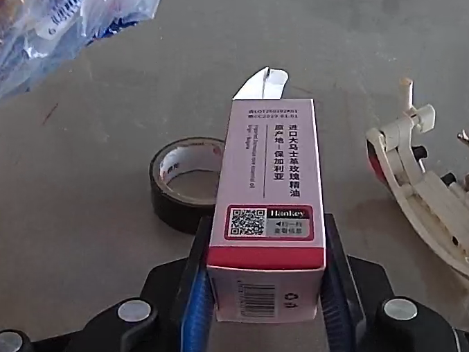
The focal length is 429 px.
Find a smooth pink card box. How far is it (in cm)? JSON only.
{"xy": [269, 189], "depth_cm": 11.0}
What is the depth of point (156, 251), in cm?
16.1
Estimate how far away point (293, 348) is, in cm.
13.4
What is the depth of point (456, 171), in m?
0.229
